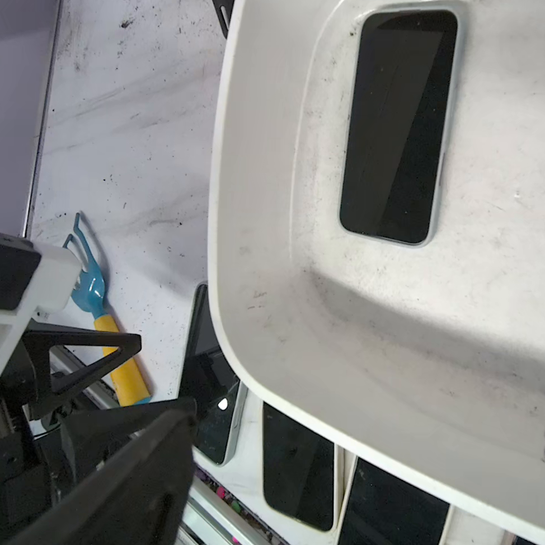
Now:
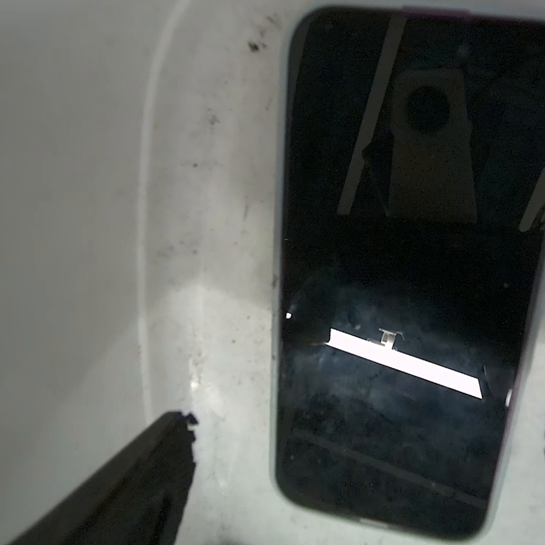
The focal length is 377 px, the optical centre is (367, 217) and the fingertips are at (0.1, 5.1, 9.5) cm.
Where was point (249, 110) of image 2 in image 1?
[347, 57]
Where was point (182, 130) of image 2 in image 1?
[323, 65]
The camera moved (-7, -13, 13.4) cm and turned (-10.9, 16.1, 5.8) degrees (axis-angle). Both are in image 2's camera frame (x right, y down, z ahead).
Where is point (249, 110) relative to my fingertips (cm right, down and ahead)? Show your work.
Same point in image 1: (347, 57)
Lens distortion: small, but non-square pixels can throw off triangulation
Depth ~ 11.0 cm
Right of the camera ~ -3.5 cm
Down from the camera ~ -2.9 cm
From the fingertips = (right, down, depth) - fingertips = (-3.5, -2.9, 11.0) - (0.1, 5.1, 9.5) = (-3.6, -8.0, 1.5) cm
Between the fingers? no
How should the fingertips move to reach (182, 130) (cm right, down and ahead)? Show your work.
Same point in image 1: (323, 65)
Lens distortion: small, but non-square pixels can throw off triangulation
Depth ~ 11.4 cm
Right of the camera = (x - centre x) * depth / focal length = (182 - 367) * 11.4 / 377 = -5.6 cm
Down from the camera = (y - centre y) * depth / focal length = (130 - 217) * 11.4 / 377 = -2.6 cm
From the fingertips = (right, down, depth) - fingertips = (-5.6, -2.6, 11.4) - (0.1, 5.1, 9.5) = (-5.7, -7.7, 1.9) cm
Between the fingers? no
